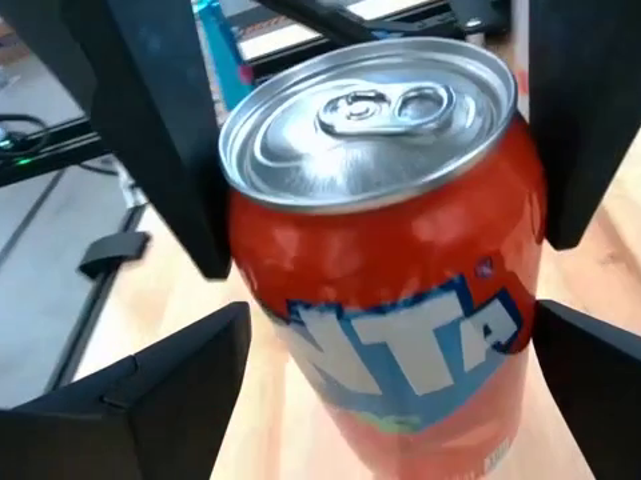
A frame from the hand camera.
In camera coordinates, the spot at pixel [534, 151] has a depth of 0.07 metres.
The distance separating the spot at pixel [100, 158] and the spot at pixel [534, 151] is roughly 0.51 metres.
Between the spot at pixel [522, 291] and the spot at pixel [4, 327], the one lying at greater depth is the spot at pixel [4, 327].
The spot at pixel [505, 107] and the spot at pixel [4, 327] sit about 2.13 metres from each other.
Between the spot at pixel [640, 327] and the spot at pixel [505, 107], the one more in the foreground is the spot at pixel [505, 107].
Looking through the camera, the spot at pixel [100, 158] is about 0.50 metres away.
